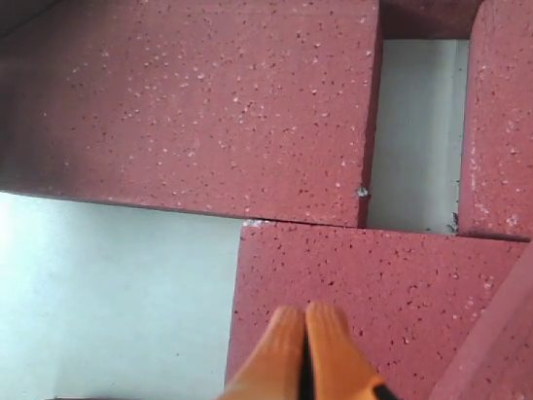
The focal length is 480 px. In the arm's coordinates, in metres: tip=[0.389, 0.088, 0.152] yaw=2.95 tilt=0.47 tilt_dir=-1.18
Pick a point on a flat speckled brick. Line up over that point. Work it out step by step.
Flat speckled brick: at (388, 283)
Spot straight below the gripper: (369, 286)
Gap right in the picture ≈ 0.009 m
Gap up in the picture ≈ 0.002 m
Picture right, in the arm's axes = (cos(yaw), sin(yaw)) = (cos(2.95), sin(2.95)) = (-0.982, 0.190)
Picture up, in the arm's axes = (-sin(yaw), cos(yaw)) = (-0.190, -0.982)
Move = gap right · picture right + gap up · picture up = 0.009 · (-0.982, 0.190) + 0.002 · (-0.190, -0.982) = (-0.009, 0.000) m
Target = tip + move = (0.389, 0.088) + (-0.009, 0.000) = (0.380, 0.088) m
Distance to move = √((-0.009)² + 0.000²) = 0.009 m
Lined up before the move (within 0.02 m)? 0.009 < 0.02, so yes
